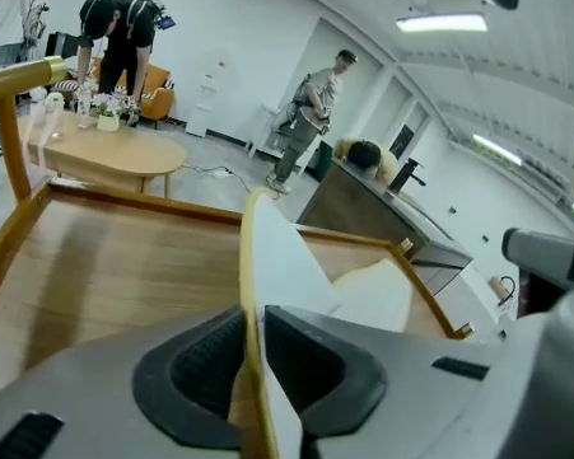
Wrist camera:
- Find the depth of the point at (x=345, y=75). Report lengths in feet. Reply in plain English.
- In this image, the depth of the point at (x=345, y=75) is roughly 9.0 ft.
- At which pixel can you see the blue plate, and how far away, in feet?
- The camera can't see the blue plate from here.
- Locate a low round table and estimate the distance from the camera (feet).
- (x=112, y=153), 1.8 ft
